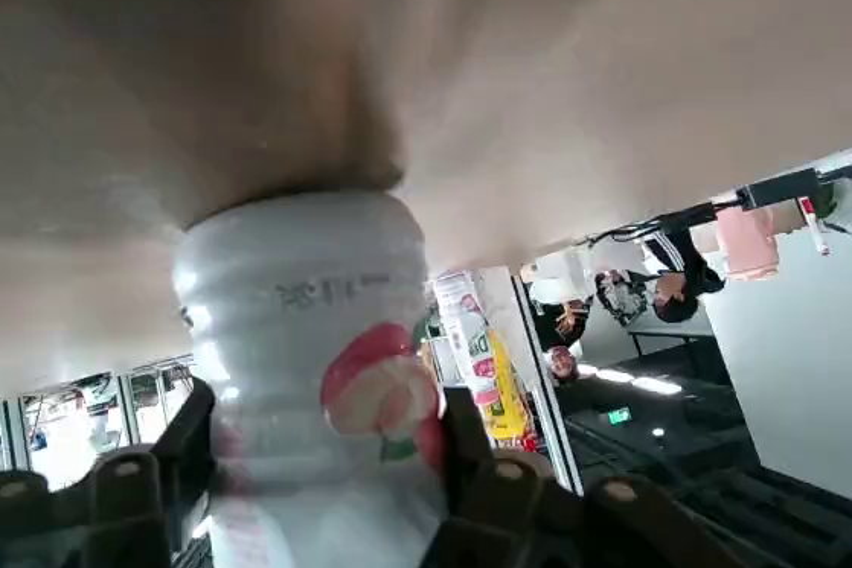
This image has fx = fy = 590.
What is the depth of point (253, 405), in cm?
11.6
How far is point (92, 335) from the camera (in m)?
0.351
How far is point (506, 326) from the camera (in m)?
0.971
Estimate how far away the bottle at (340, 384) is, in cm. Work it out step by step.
Actual size: about 4.4 cm
Opposite edges: (217, 398), (429, 375)
Apparent size = sqrt((429 - 217)^2 + (398 - 375)^2) = 213 px
Depth = focal length * actual size / apparent size = 590 * 4.4 / 213 = 12.2 cm
